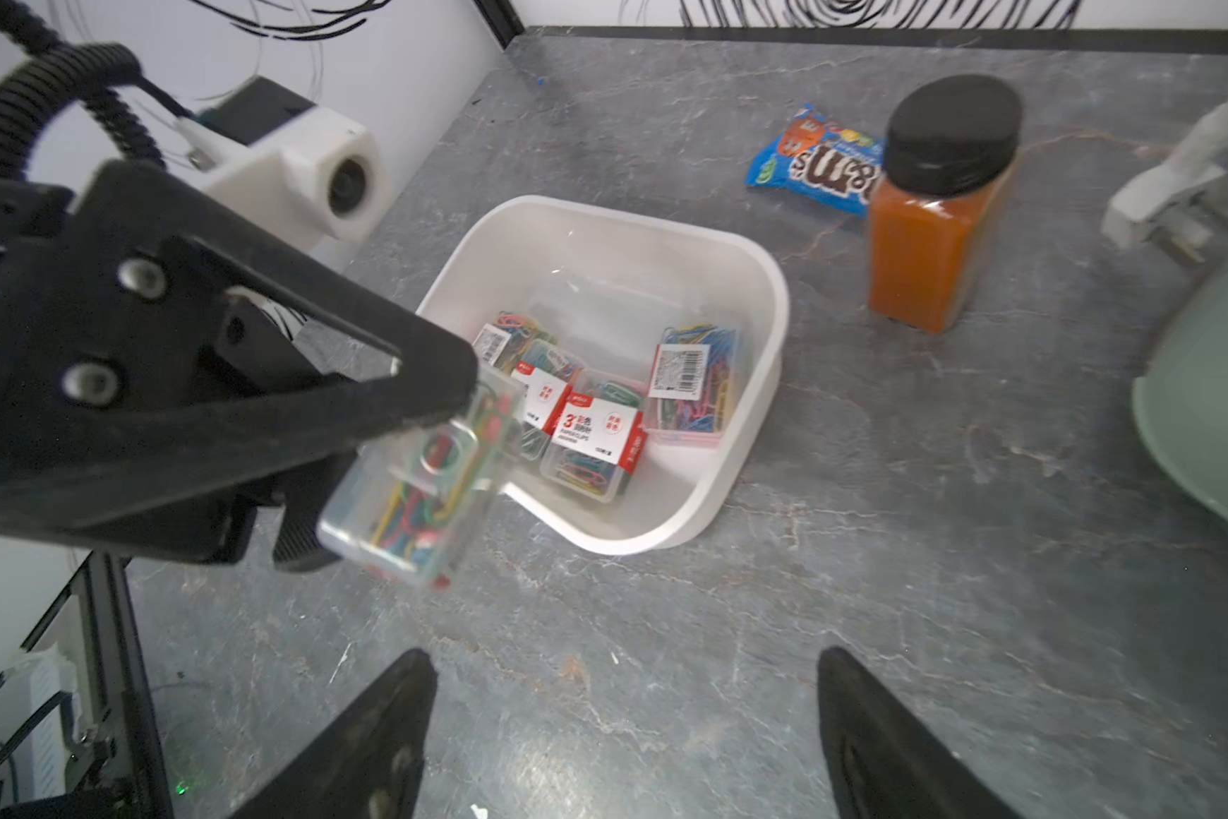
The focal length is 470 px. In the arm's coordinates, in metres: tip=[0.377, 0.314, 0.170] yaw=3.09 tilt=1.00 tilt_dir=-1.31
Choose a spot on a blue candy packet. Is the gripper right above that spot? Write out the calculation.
Blue candy packet: at (821, 161)
Where the gripper would land: (769, 657)
Error right in the image ~ 0.066 m
Error up in the image ~ 0.255 m
Image right, in the arm's axes = (cos(yaw), sin(yaw)) = (cos(3.09), sin(3.09)) = (-0.999, 0.052)
Image up, in the arm's axes = (-sin(yaw), cos(yaw)) = (-0.052, -0.999)
Move = error right * image right + error up * image up = 0.066 * (-0.999, 0.052) + 0.255 * (-0.052, -0.999) = (-0.079, -0.251) m
Goal = tip + move = (0.377, 0.314) + (-0.079, -0.251) = (0.298, 0.063) m
Distance to move = sqrt((-0.079)**2 + (-0.251)**2) = 0.263 m
Lined up (within 0.02 m)? 0.263 >= 0.02, so no
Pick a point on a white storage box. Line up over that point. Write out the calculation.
White storage box: at (538, 238)
Where the gripper would land: (769, 657)
Error right in the image ~ -0.127 m
Error up in the image ~ 0.253 m
Image right, in the arm's axes = (cos(yaw), sin(yaw)) = (cos(3.09), sin(3.09)) = (-0.999, 0.052)
Image up, in the arm's axes = (-sin(yaw), cos(yaw)) = (-0.052, -0.999)
Move = error right * image right + error up * image up = -0.127 * (-0.999, 0.052) + 0.253 * (-0.052, -0.999) = (0.114, -0.259) m
Goal = tip + move = (0.377, 0.314) + (0.114, -0.259) = (0.491, 0.055) m
Distance to move = sqrt(0.114**2 + (-0.259)**2) = 0.283 m
Lined up to begin with (within 0.02 m)? 0.283 >= 0.02, so no
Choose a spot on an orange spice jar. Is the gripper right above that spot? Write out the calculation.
Orange spice jar: at (958, 123)
Where the gripper would land: (769, 657)
Error right in the image ~ 0.104 m
Error up in the image ~ 0.161 m
Image right, in the arm's axes = (cos(yaw), sin(yaw)) = (cos(3.09), sin(3.09)) = (-0.999, 0.052)
Image up, in the arm's axes = (-sin(yaw), cos(yaw)) = (-0.052, -0.999)
Move = error right * image right + error up * image up = 0.104 * (-0.999, 0.052) + 0.161 * (-0.052, -0.999) = (-0.112, -0.155) m
Goal = tip + move = (0.377, 0.314) + (-0.112, -0.155) = (0.265, 0.159) m
Distance to move = sqrt((-0.112)**2 + (-0.155)**2) = 0.191 m
Lined up (within 0.02 m)? 0.191 >= 0.02, so no
